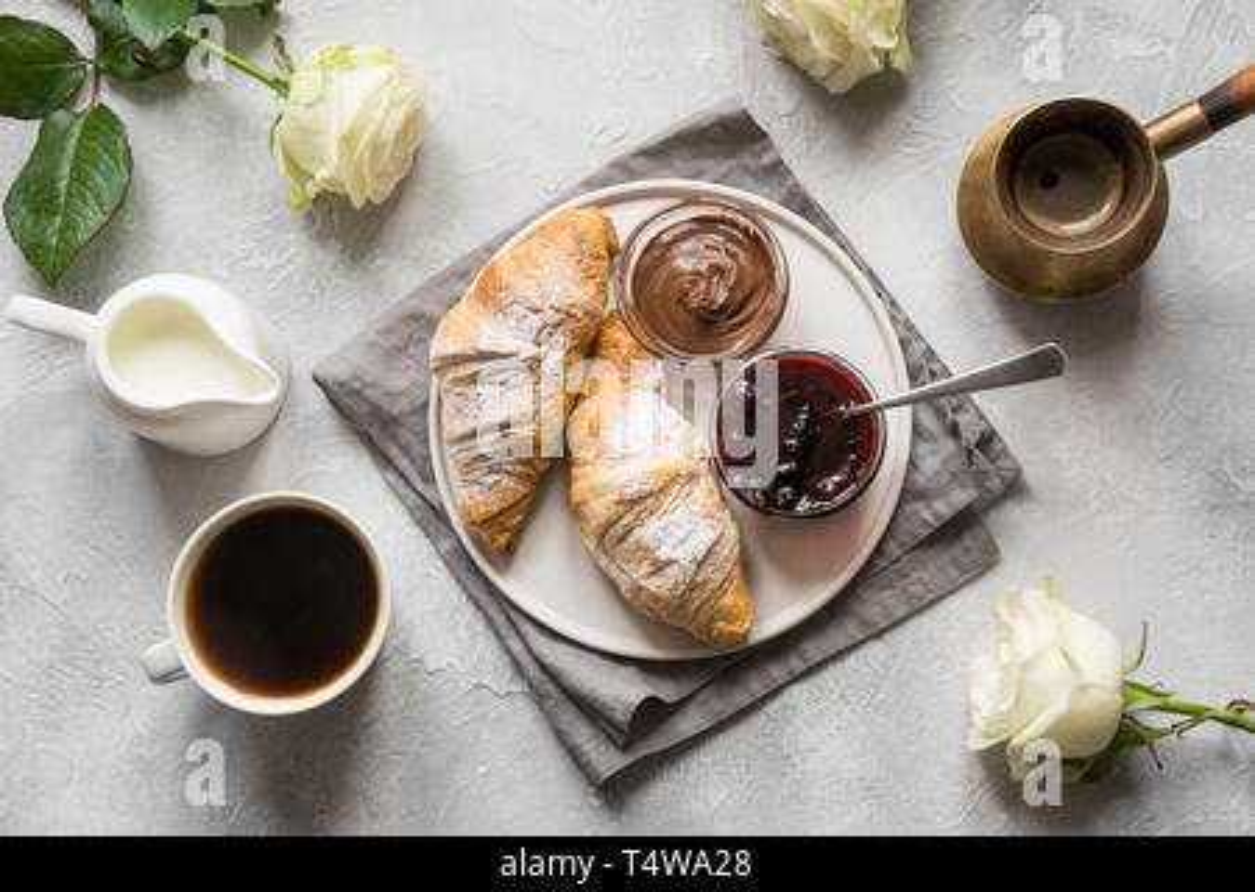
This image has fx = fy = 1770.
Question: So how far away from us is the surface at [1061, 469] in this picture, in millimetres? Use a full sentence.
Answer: The estimated depth of the surface at [1061, 469] from the camera is 809 mm.

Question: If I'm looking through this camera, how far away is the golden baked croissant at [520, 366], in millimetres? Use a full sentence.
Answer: From the viewpoint of this photo, the golden baked croissant at [520, 366] is 760 mm away.

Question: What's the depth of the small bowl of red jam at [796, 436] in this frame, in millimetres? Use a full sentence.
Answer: The distance from the camera to the small bowl of red jam at [796, 436] is 759 mm.

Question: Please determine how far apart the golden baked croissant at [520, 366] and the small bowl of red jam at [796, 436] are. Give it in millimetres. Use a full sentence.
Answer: The direct distance between the golden baked croissant at [520, 366] and the small bowl of red jam at [796, 436] works out to 122 mm.

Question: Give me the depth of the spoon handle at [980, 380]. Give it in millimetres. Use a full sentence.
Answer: The distance between the camera and the spoon handle at [980, 380] comes out to 737 mm.

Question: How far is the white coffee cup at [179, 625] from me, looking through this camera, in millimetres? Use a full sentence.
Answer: As far as I can tell, the white coffee cup at [179, 625] is 746 mm from the camera.

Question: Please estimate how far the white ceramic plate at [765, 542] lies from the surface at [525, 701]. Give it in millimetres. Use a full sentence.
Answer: The distance from the white ceramic plate at [765, 542] to the surface at [525, 701] is 132 mm.

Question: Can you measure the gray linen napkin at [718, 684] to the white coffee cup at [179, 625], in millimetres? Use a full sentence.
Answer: Measured point to point, the gray linen napkin at [718, 684] and the white coffee cup at [179, 625] are 237 mm apart.

